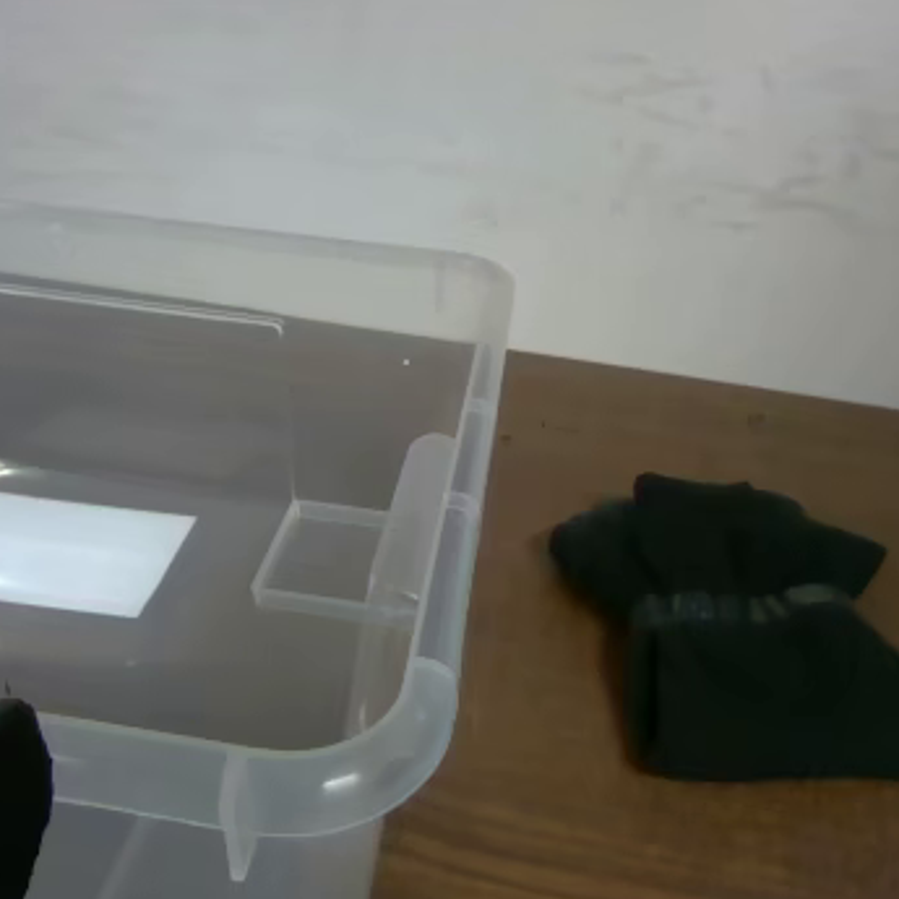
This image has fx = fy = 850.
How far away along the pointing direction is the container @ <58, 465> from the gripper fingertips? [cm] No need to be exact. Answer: 30 centimeters
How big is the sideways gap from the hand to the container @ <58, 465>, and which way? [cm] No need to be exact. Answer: left: 20 centimeters
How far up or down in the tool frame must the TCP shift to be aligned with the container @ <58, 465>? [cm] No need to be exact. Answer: down: 12 centimeters
